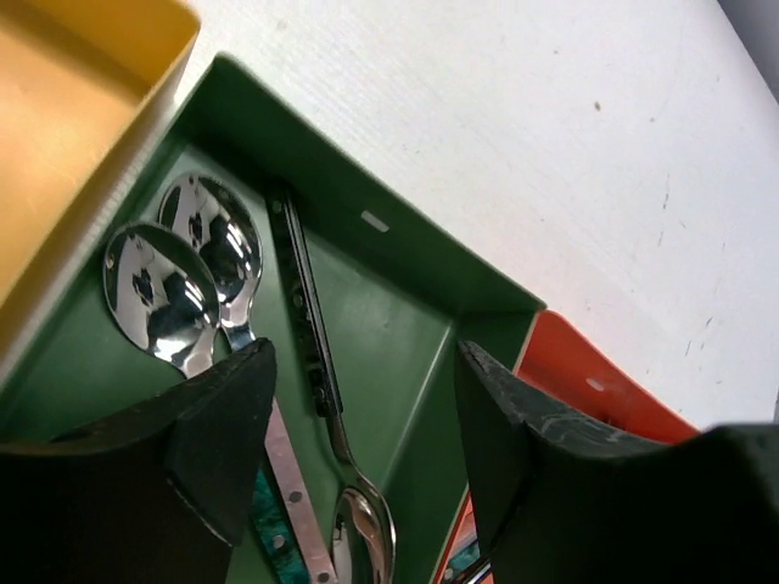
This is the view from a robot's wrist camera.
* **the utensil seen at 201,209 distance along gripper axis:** 69 millimetres
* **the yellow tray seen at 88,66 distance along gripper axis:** 114 millimetres
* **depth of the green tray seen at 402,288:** 269 millimetres
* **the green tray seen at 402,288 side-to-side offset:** 17 millimetres to the right
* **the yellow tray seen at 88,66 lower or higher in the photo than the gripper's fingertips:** Higher
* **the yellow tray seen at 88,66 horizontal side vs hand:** Left
